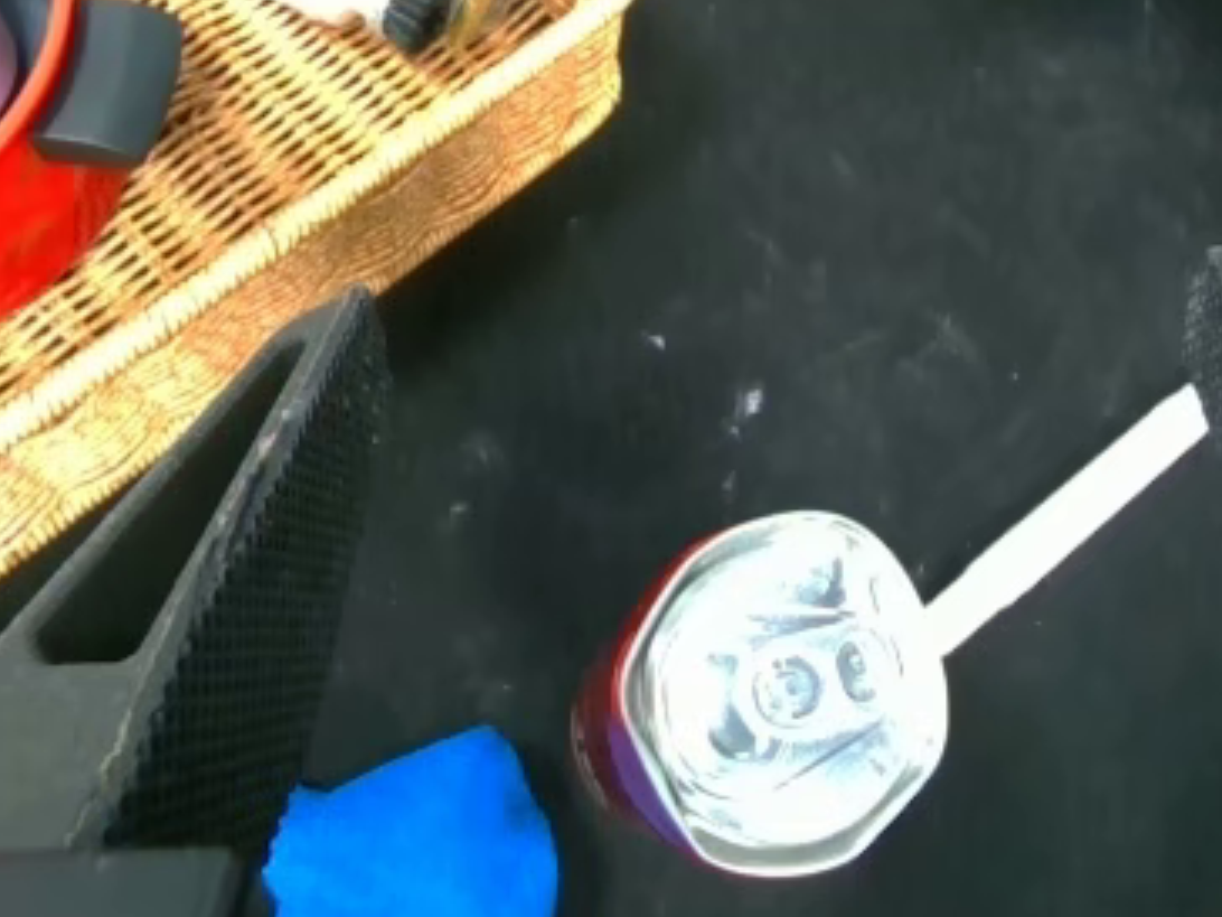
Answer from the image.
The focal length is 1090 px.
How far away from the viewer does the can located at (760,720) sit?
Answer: About 16.6 centimeters.
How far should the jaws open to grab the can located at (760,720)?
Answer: About 5.1 centimeters.
